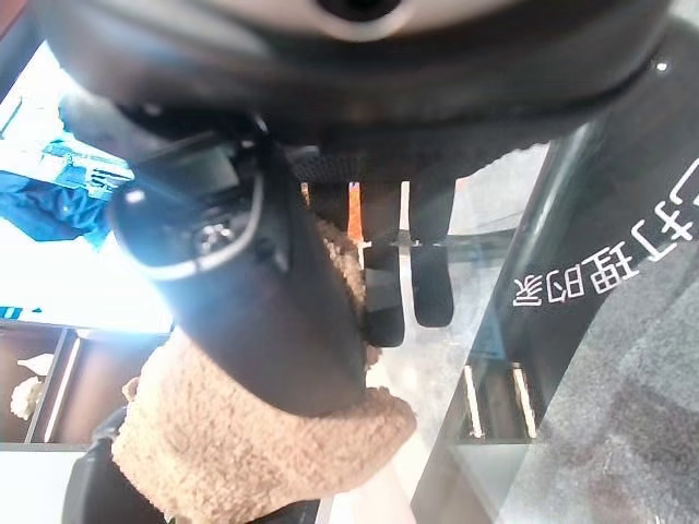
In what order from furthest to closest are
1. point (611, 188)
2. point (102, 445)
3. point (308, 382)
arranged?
point (611, 188) → point (102, 445) → point (308, 382)

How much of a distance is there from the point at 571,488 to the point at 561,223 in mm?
192

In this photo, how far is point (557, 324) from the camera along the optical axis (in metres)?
0.253

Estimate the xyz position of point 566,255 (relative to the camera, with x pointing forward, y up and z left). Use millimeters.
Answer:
(250, 14, -163)

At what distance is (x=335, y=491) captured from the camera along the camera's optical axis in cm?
10.6

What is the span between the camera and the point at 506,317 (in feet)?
0.984

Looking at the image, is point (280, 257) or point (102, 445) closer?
point (280, 257)

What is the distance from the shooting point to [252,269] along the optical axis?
2.42 inches

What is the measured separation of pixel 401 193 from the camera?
0.376ft

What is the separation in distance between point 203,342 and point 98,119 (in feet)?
0.146

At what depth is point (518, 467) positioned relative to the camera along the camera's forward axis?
27.9 centimetres

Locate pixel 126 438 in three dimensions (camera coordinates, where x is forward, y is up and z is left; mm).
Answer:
(101, -50, 68)

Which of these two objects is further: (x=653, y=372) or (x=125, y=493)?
(x=653, y=372)

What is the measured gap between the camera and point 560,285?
25.3cm

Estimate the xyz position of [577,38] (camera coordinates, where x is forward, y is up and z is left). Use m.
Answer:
(0.046, 0.033, -0.032)

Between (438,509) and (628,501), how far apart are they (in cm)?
20.6

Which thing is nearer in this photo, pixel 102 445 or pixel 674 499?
pixel 102 445

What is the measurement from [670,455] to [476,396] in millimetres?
165

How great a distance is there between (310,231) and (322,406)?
55 millimetres

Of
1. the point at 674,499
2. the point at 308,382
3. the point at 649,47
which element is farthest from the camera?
the point at 674,499

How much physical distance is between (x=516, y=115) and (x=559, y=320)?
0.245 meters

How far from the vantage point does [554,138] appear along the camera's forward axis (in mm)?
64

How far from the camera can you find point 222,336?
0.071 m
